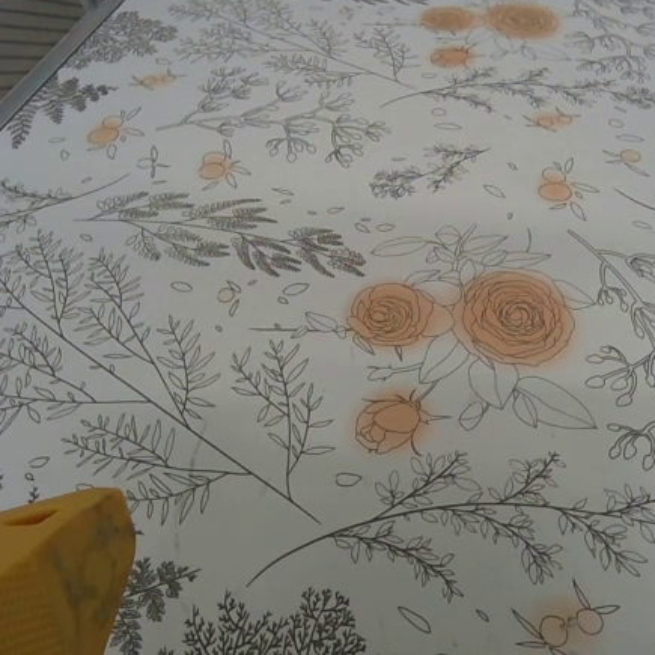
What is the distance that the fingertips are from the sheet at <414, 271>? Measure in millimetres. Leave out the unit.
126
